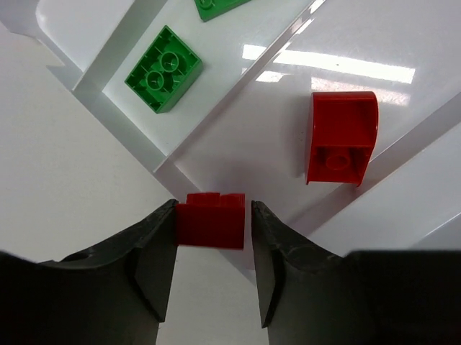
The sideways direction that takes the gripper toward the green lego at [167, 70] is left.
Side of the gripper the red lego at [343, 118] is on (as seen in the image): right
